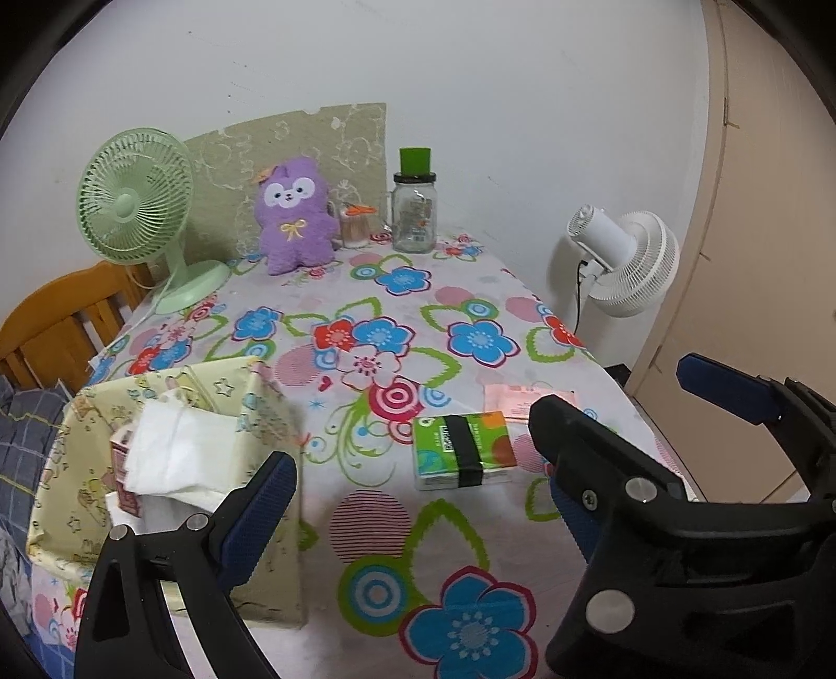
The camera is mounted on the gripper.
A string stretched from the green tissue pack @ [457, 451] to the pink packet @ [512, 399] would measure nine centimetres.
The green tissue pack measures seven centimetres across.
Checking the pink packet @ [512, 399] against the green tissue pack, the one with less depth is the green tissue pack.
